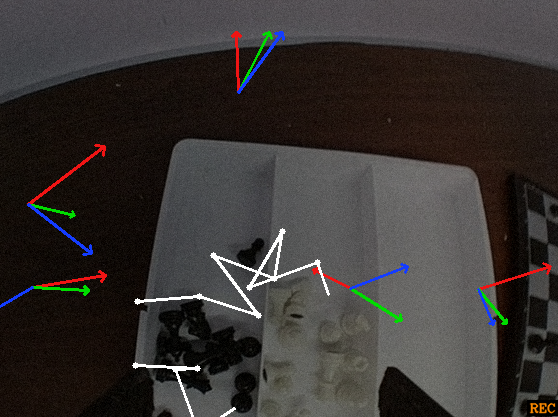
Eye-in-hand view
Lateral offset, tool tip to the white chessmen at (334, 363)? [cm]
4.9 right
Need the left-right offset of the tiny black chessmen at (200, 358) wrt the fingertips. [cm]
4.7 left
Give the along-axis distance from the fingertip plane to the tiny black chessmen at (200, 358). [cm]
9.0
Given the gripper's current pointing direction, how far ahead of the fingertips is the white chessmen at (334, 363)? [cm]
9.0
